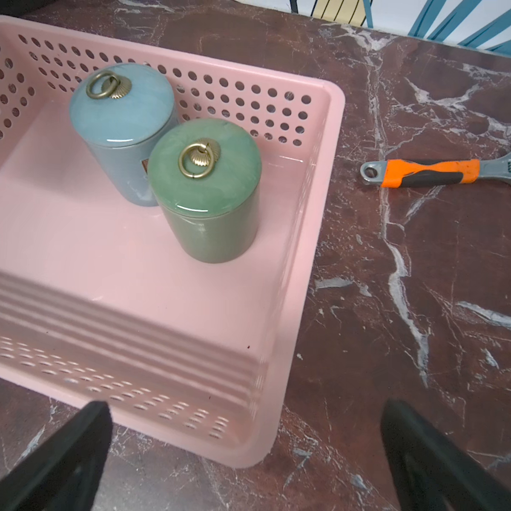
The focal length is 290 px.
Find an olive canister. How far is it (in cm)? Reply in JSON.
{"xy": [205, 160], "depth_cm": 18.8}
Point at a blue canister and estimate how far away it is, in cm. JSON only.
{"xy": [122, 103], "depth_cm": 21.0}
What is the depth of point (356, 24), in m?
0.419
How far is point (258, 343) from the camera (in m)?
0.237
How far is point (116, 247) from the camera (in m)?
0.271
